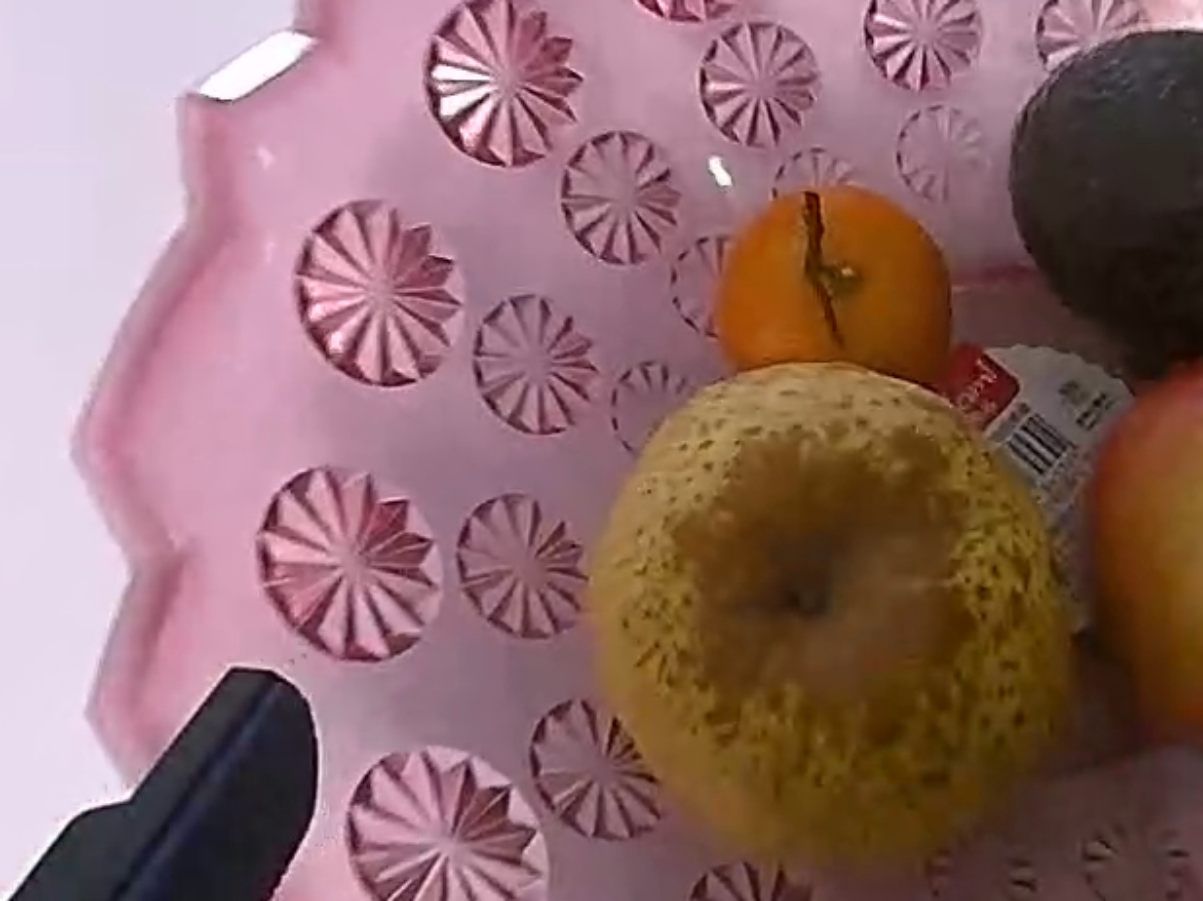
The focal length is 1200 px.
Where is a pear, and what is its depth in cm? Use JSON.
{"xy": [833, 609], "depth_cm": 14.5}
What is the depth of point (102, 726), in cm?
12.8
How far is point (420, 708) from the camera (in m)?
0.160
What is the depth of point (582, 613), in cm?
18.6
